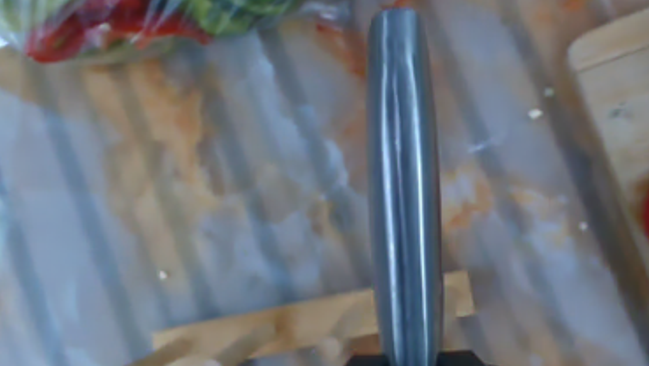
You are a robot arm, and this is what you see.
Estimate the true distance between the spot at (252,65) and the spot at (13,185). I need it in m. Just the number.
0.140
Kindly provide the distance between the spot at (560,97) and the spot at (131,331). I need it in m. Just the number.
0.250
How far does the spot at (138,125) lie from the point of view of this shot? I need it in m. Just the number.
0.430
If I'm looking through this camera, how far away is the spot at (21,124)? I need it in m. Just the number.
0.441
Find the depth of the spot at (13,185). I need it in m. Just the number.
0.440
